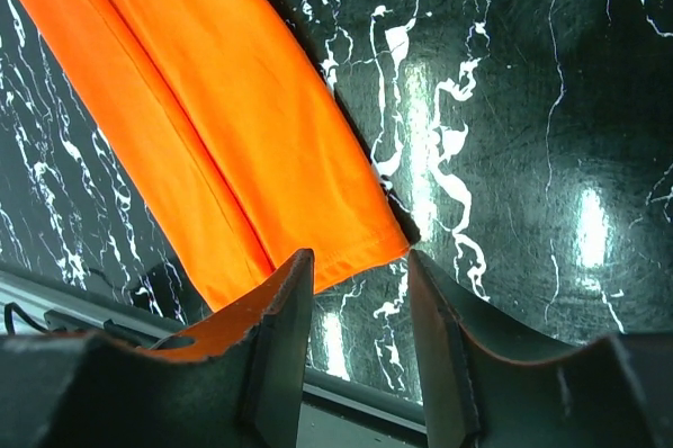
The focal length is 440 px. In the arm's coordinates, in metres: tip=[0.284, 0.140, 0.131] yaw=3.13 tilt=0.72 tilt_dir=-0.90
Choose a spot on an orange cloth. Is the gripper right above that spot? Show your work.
Orange cloth: at (216, 113)
Going straight down, the gripper lands at: (466, 171)
Offset right in the image ≈ -0.179 m
Offset up in the image ≈ 0.024 m
Image right, in the arm's axes = (cos(yaw), sin(yaw)) = (cos(3.13), sin(3.13)) = (-1.000, 0.012)
Image up, in the arm's axes = (-sin(yaw), cos(yaw)) = (-0.012, -1.000)
Move = offset right × image right + offset up × image up = -0.179 × (-1.000, 0.012) + 0.024 × (-0.012, -1.000) = (0.179, -0.026) m
New position = tip + move = (0.284, 0.140) + (0.179, -0.026) = (0.463, 0.114) m
Length of the move = √(0.179² + (-0.026)²) = 0.181 m
Lined up (within 0.02 m)? 0.181 ≥ 0.02, so no
